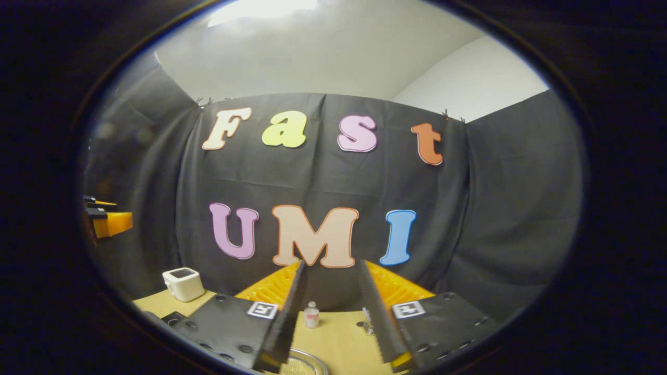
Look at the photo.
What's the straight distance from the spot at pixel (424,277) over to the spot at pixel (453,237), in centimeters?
31.5 cm

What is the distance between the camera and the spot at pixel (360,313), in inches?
26.2 in

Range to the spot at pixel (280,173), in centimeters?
74.8 cm

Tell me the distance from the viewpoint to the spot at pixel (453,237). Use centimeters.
77.1 cm

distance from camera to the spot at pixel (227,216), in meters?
0.672 m

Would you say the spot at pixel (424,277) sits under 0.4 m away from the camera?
No

